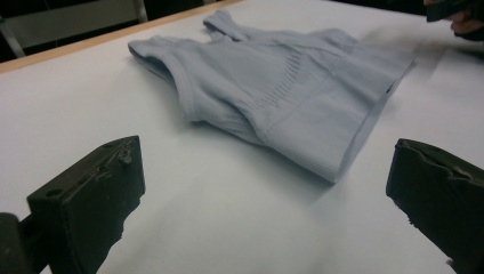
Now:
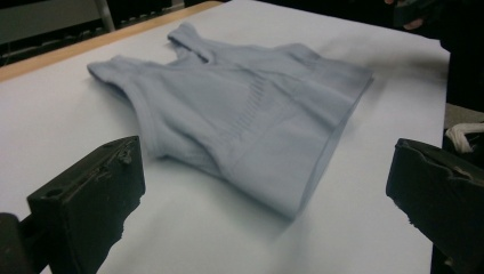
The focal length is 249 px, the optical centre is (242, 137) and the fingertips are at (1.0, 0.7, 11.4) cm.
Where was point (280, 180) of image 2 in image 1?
[318, 145]
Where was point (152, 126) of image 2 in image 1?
[189, 90]
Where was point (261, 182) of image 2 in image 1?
[299, 144]
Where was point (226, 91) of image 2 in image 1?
[262, 64]
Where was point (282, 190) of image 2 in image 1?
[320, 153]
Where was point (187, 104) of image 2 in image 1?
[224, 74]
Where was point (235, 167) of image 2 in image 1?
[272, 129]
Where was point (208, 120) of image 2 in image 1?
[244, 89]
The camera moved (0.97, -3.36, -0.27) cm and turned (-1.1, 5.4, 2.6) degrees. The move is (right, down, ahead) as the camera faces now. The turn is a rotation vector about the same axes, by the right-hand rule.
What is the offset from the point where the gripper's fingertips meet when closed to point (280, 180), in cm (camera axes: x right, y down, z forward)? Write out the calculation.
Same point in image 1: (318, 145)
Lens distortion: small
Without the rotation = (318, 145) rotated by (1.1, -5.4, -2.6) degrees = (293, 137)
Shift in y = 137 - 180 = -43 px
Pixels from centre = 137 - 137 = 0 px
Depth = (focal length × move down - pixels from centre × move ahead) / shift = (249 × (-3.36) - 0 × (-0.27)) / (-43) = (-836.64 - 0) / (-43) = -836.64 / (-43) = 19.5 cm
Right of the camera = (x - centre x) × depth / focal length = (280 - 242) × 19.5 / 249 = 3.0 cm
Down from the camera = (y - centre y) × depth / focal length = (180 - 137) × 19.5 / 249 = 3.4 cm
Offset = (right, down, depth) - fingertips = (3.0, 3.4, 19.5) - (1.0, 0.7, 11.4) = (2.0, 2.7, 8.1) cm
Would the fingertips close on that exact spot? no
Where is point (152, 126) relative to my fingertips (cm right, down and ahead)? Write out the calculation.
Same point in image 1: (189, 90)
Lens distortion: small
Without the rotation = (189, 90) rotated by (1.1, -5.4, -2.6) degrees = (161, 87)
Shift in y = 87 - 126 = -39 px
Pixels from centre = 87 - 137 = -50 px
Depth = (focal length × move down - pixels from centre × move ahead) / shift = (249 × (-3.36) - (-50) × (-0.27)) / (-39) = (-836.64 - 13.5) / (-39) = -850.14 / (-39) = 21.8 cm
Right of the camera = (x - centre x) × depth / focal length = (152 - 242) × 21.8 / 249 = -7.9 cm
Down from the camera = (y - centre y) × depth / focal length = (126 - 137) × 21.8 / 249 = -1.0 cm
Offset = (right, down, depth) - fingertips = (-7.9, -1.0, 21.8) - (1.0, 0.7, 11.4) = (-8.9, -1.7, 10.4) cm
Would the fingertips close on that exact spot? no
